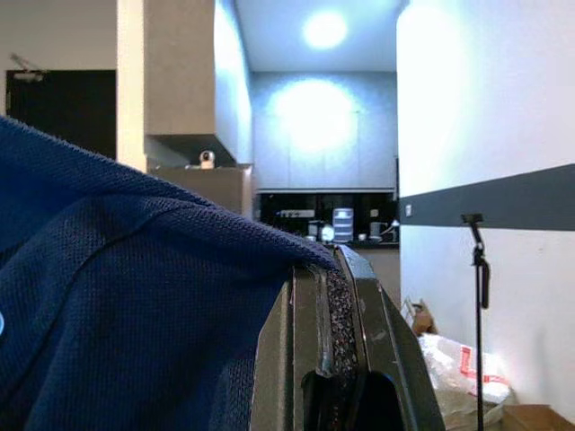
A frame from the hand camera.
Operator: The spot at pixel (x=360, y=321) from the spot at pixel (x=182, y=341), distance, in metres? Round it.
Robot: 0.05 metres.
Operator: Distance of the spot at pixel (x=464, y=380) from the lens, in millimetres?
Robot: 1141 millimetres.
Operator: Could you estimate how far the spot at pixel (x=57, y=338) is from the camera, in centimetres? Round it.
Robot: 10 centimetres.
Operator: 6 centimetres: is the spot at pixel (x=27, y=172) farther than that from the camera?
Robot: Yes.
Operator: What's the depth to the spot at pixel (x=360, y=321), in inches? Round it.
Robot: 3 inches.
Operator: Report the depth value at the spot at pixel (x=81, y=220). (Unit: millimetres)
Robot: 103 millimetres.
